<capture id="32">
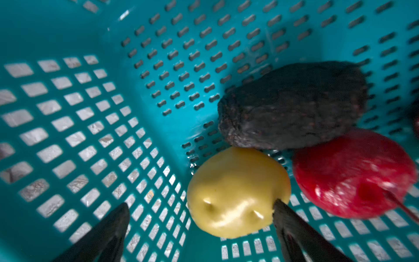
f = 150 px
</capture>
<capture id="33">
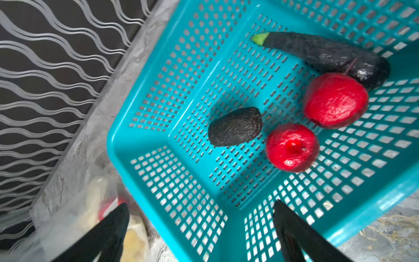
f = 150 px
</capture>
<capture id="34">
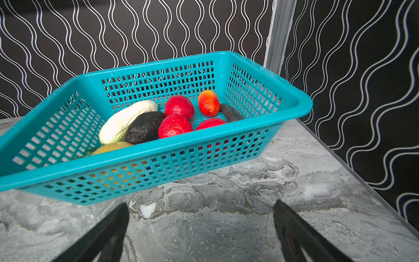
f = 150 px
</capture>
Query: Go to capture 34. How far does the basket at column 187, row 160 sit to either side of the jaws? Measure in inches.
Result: 0.7 in to the left
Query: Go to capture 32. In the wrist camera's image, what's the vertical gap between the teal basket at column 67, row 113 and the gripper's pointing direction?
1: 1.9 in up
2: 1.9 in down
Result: 1
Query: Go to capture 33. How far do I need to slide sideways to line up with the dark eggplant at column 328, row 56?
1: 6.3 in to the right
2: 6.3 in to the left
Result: 1
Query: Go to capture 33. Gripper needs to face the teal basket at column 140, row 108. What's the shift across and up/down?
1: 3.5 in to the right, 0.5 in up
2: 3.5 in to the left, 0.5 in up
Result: 2
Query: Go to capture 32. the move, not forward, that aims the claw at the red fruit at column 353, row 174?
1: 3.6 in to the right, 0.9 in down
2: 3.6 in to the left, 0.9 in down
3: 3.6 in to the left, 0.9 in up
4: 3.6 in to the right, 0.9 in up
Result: 4
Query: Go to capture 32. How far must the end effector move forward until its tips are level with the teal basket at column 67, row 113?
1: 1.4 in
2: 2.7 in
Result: 1
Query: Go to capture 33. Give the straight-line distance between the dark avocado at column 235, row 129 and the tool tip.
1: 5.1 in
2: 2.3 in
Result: 1
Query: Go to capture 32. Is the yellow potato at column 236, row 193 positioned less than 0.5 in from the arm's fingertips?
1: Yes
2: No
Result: 2
